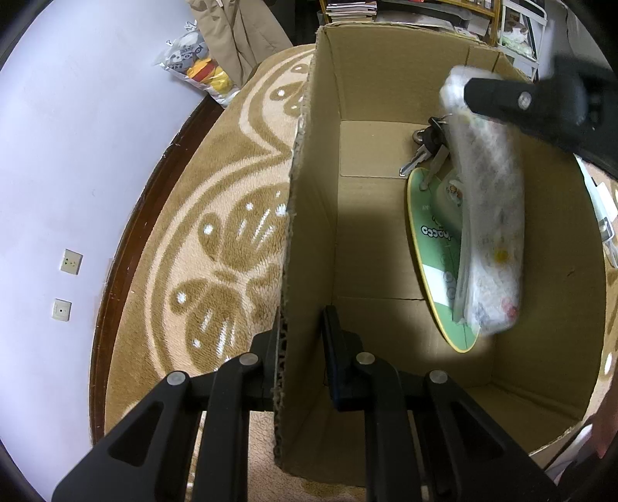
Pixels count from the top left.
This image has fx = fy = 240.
Distance of the green oval card located at 433,247 from the lens?

15 cm or so.

How far does the white remote located at 491,232 lie from the point of view of this shot?

10 cm.

How much is the distance from the spot at 433,332 to the open cardboard box located at 309,193?

I'd say 13 cm.

Distance of the open cardboard box located at 309,193 from the lens?

Approximately 9 cm.

how far away is the white remote located at 491,232 from the spot at 299,189

Roughly 10 cm in a straight line.

Which object lies further away from the lens, the spot at 302,161 or the spot at 433,332?

I'd go with the spot at 433,332.

Checking: how far is the spot at 195,230 from my camera right now?

24 cm.

How far is it from the spot at 195,230 over to the green oval card located at 433,247?

I'd say 23 cm.

